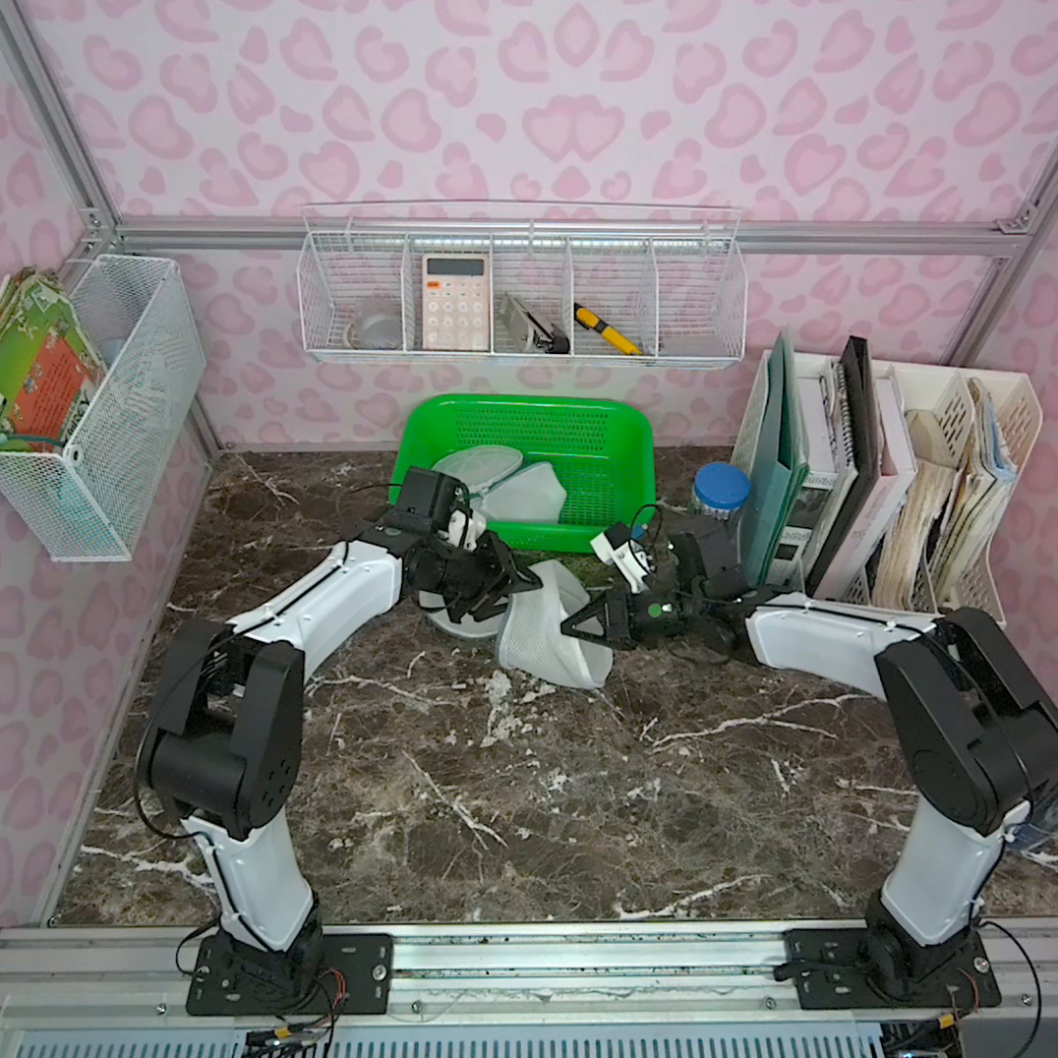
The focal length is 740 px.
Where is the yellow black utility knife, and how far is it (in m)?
(586, 317), 1.009 m
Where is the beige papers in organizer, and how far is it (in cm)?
(948, 506), 88.7 cm
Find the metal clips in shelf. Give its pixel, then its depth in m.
(554, 340), 0.930 m
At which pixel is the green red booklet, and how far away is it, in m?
(36, 361), 0.745 m
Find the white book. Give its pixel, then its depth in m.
(873, 527), 0.902 m
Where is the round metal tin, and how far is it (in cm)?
(379, 332), 97.4 cm
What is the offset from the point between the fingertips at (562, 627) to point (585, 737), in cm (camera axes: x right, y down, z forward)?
2.9, 14.0, 2.2
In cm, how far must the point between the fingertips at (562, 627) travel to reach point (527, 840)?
24.2
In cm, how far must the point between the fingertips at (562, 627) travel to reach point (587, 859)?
25.9
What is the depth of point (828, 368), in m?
0.94
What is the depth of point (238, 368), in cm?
115.5
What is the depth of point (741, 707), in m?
0.94
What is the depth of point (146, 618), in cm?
107.8
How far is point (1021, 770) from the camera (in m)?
0.49
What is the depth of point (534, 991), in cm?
74.1
